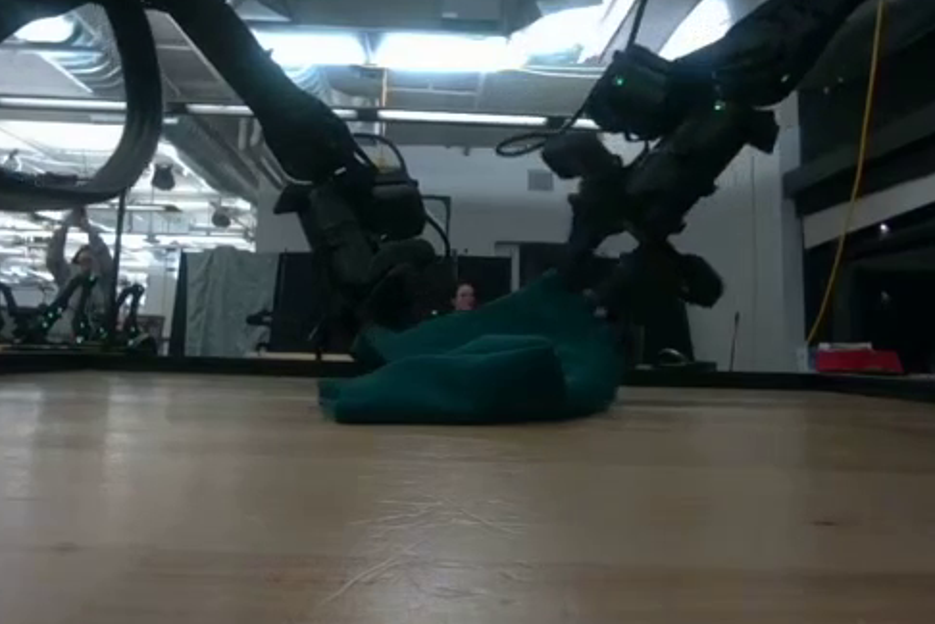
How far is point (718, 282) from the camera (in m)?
0.520
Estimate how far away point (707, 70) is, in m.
0.498
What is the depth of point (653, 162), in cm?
50.7
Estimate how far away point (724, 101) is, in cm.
50.4
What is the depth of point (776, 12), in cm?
48.2
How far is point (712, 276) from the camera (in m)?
0.517
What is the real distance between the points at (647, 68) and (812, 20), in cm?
12.3
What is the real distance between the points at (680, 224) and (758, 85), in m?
0.123
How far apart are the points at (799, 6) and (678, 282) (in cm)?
22.8
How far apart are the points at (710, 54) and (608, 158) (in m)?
0.119
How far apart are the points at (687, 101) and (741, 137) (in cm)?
6.1
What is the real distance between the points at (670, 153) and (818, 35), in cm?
13.8
